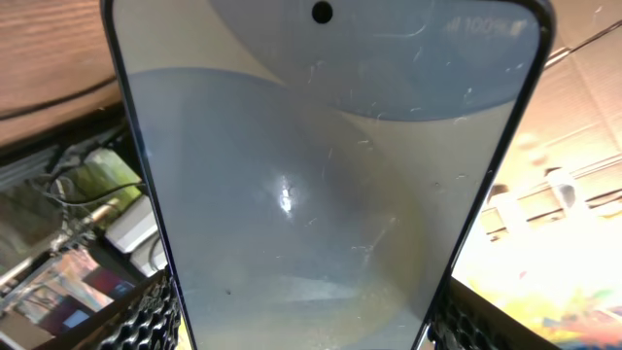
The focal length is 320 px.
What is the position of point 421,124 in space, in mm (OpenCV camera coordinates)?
(21, -10, 61)

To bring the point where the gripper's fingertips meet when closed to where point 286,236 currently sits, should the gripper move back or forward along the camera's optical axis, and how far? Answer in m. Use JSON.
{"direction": "back", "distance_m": 0.021}

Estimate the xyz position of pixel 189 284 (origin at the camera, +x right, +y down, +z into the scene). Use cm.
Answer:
(-3.2, 2.8, 8.2)

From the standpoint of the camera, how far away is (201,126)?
6.3cm

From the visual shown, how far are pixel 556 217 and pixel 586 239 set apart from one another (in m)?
0.115

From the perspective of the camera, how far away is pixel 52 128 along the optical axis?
1.097ft

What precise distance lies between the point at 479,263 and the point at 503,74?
117.1 cm

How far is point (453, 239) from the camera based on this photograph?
2.88 inches

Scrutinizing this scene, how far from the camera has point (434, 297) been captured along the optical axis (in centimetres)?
8.2

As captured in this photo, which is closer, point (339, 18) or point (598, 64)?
point (339, 18)

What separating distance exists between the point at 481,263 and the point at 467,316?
1142 mm

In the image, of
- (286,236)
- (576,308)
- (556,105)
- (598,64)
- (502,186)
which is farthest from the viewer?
(576,308)

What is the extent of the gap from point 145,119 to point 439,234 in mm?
68

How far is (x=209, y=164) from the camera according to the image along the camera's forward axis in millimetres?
66

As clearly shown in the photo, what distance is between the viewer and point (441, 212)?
0.070 m

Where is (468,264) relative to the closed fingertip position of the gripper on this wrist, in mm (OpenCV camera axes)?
(535, 269, 973)

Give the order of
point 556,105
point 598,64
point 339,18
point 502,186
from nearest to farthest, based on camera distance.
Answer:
point 339,18 < point 598,64 < point 556,105 < point 502,186

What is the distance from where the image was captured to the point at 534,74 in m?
0.056

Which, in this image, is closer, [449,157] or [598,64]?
[449,157]

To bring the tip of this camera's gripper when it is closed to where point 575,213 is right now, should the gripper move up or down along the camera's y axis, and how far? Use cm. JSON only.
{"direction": "down", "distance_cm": 7.1}

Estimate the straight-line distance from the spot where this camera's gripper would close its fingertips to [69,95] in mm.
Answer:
336

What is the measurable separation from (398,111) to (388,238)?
3.0 cm

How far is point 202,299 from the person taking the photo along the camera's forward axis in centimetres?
8.4

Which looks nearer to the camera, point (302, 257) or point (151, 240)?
point (302, 257)

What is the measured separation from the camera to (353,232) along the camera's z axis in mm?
73

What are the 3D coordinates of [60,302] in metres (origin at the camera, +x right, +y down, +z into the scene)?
(-1.342, 0.678, 1.669)

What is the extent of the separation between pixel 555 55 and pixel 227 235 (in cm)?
90.0
